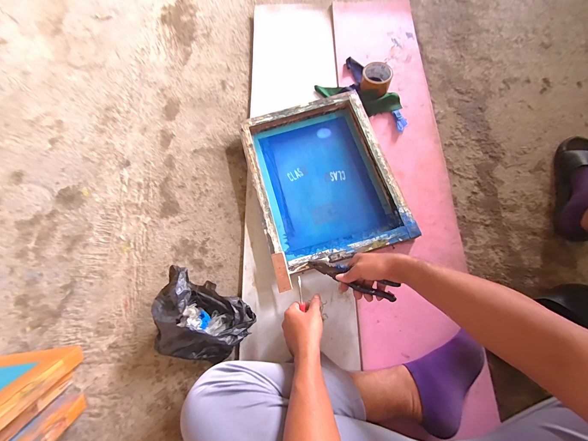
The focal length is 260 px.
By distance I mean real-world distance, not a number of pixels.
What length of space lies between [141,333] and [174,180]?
40.6cm

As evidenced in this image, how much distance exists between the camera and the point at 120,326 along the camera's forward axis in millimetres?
638

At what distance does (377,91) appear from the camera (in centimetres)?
77.6

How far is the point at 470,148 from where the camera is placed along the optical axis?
0.735 metres

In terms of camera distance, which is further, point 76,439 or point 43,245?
point 43,245

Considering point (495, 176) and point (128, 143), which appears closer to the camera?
point (495, 176)

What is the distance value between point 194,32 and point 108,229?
28.77 inches

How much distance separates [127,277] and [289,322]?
445 millimetres

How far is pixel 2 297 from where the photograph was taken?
65.8cm

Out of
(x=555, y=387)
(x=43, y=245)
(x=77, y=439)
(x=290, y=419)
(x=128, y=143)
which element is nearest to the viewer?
(x=555, y=387)

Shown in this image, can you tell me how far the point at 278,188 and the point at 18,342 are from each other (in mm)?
727

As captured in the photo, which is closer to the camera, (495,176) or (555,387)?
(555,387)

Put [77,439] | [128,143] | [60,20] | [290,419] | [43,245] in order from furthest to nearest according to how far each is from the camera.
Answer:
[60,20] > [128,143] > [43,245] > [77,439] > [290,419]

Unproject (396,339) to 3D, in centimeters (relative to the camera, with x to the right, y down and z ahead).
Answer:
(22.9, 26.9, 59.3)

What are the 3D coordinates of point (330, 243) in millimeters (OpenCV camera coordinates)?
(93, 59, 666)

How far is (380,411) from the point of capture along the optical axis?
500 millimetres

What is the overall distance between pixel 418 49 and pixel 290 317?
89.2 cm

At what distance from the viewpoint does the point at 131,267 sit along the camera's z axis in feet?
2.236

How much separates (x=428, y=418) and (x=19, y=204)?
112.8 centimetres

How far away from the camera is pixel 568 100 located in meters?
0.742

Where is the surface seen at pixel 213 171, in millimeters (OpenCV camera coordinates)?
(-232, -142, 760)

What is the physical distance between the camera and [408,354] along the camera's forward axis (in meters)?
0.583

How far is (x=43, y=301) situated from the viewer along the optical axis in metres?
0.657
